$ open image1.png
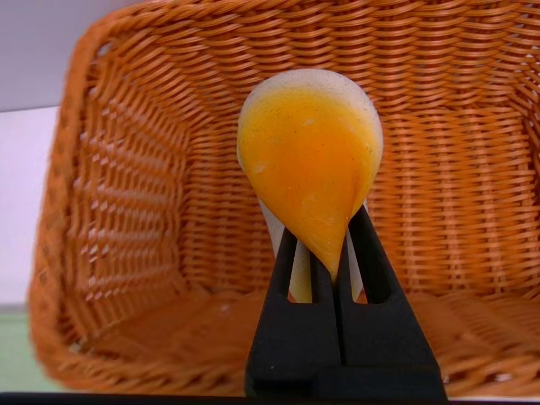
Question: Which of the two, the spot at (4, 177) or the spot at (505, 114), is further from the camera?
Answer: The spot at (4, 177).

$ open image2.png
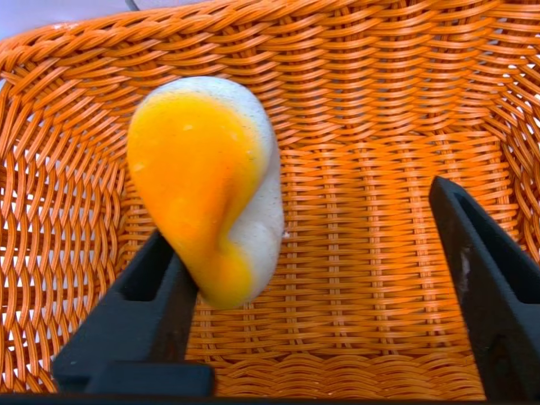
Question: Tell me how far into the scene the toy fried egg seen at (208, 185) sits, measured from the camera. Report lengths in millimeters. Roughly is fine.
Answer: 79 mm.

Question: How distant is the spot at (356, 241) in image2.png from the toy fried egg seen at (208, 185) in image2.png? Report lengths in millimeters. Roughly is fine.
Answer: 135 mm.

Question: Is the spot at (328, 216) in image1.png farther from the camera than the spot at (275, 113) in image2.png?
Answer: Nope.

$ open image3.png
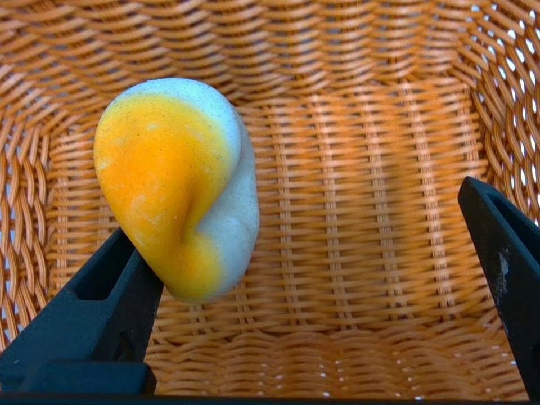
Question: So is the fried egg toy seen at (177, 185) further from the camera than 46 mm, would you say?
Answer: Yep.

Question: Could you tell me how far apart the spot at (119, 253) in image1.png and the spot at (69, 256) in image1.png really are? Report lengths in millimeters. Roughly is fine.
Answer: 28 mm.

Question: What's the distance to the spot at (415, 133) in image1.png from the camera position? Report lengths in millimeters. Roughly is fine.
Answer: 231 mm.

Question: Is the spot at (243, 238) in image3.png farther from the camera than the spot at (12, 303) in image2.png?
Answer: Nope.

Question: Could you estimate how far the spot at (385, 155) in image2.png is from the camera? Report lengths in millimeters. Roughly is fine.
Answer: 206 mm.

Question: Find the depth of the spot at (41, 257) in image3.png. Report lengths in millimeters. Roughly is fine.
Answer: 188 mm.

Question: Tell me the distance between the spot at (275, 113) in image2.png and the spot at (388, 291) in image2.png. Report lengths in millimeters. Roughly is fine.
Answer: 112 mm.

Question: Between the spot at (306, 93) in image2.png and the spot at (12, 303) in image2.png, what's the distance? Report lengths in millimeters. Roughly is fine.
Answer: 166 mm.

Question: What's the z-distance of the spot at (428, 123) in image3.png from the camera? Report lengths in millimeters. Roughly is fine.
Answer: 176 mm.

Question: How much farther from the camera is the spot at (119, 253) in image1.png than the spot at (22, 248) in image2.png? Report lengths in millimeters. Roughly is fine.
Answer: 34 mm.

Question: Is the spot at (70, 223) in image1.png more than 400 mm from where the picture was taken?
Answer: Nope.

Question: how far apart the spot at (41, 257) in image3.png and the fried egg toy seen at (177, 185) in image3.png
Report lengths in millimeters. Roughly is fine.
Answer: 149 mm.

